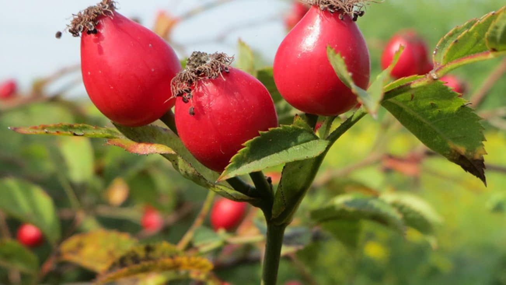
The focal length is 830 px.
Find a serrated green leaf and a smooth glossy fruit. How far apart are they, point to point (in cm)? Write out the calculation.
Serrated green leaf: at (70, 130), depth ≈ 13.0 cm
Smooth glossy fruit: at (127, 69), depth ≈ 13.0 cm
Difference in the image plane ≈ 1.3 cm
Depth difference = 13.0 - 13.0 = 0.0 cm
Total distance = sqrt(difference in the image plane^2 + depth difference^2) = sqrt(1.3^2 + 0.0^2) = 1.3 cm
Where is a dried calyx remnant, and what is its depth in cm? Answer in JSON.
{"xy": [199, 73], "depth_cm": 12.9}
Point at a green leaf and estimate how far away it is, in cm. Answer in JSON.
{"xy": [182, 159], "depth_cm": 12.7}
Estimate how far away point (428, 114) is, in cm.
12.8
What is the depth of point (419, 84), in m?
0.12
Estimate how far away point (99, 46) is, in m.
0.13
